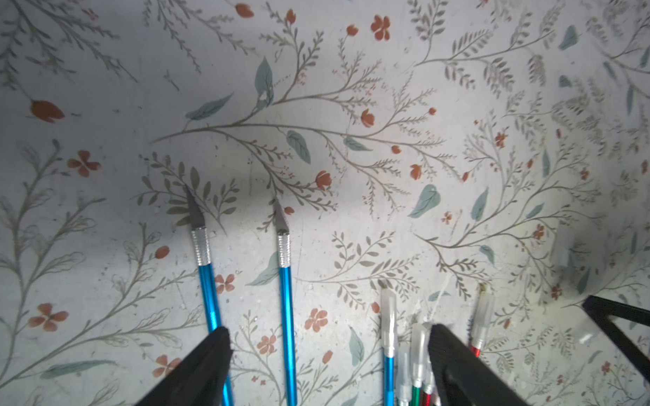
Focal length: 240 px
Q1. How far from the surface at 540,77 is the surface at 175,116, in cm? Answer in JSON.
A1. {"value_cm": 31.0}

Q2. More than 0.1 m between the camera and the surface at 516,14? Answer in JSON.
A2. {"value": true}

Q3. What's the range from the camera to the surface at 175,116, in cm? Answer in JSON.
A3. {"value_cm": 13.1}

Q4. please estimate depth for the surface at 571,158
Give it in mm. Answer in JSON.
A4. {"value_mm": 248}

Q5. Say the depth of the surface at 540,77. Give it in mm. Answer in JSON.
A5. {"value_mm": 223}

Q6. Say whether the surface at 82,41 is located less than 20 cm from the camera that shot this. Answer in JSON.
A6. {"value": true}

